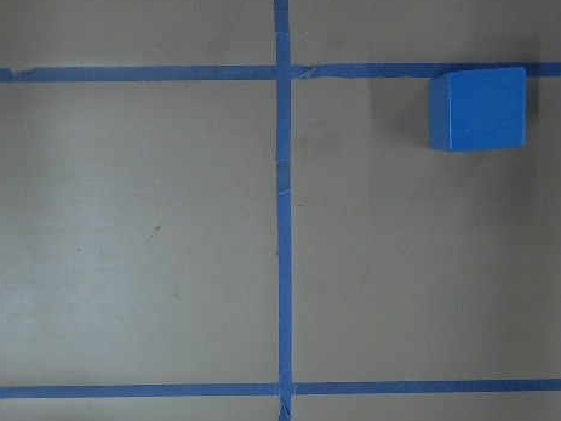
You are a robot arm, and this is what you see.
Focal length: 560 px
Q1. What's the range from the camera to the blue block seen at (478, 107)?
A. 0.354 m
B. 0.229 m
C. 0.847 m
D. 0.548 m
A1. A

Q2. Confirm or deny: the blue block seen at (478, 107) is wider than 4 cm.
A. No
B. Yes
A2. B

